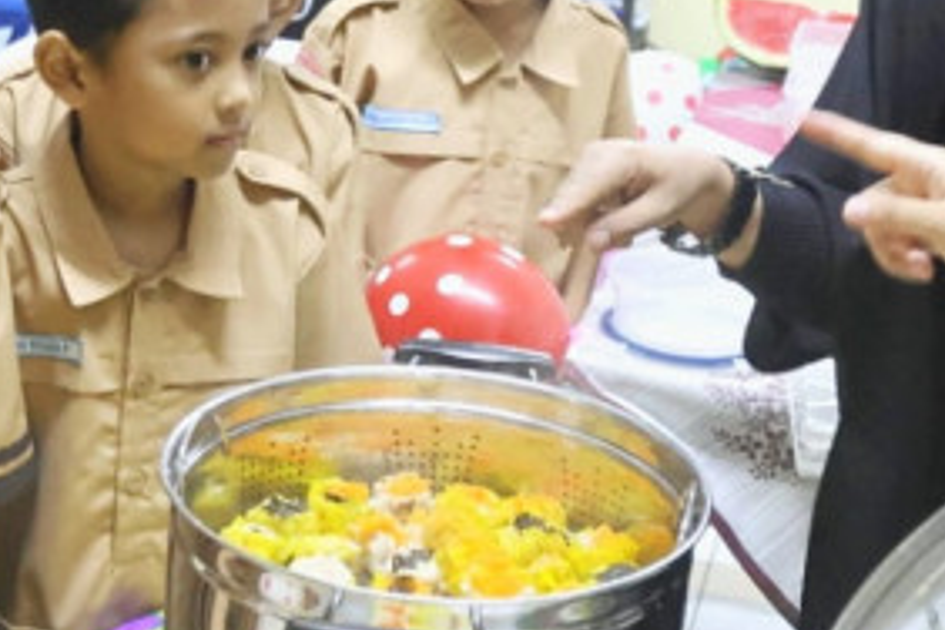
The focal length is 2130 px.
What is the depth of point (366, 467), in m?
1.389
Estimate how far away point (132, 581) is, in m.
1.764
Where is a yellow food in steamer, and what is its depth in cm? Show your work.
Location: (437, 537)
Endpoints: (226, 524), (665, 554)
Span in the image = sqrt((665 - 226)^2 + (554 - 524)^2) = 440 px
True span ≈ 26.7 cm
Depth = focal length * true span / span in the image = 2130 * 26.7 / 440 = 129.3 cm
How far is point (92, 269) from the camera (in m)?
1.715
